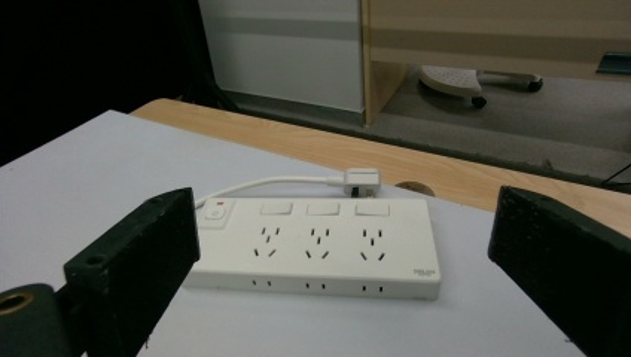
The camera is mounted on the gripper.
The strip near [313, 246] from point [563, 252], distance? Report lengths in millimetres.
204 mm
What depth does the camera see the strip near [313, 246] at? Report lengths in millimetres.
265 mm
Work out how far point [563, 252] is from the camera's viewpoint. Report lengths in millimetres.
73 mm
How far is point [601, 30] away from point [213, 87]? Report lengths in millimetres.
1476 mm
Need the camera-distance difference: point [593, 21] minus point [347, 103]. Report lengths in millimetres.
-607 mm
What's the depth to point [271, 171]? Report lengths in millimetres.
392 mm
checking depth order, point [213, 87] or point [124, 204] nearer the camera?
point [124, 204]
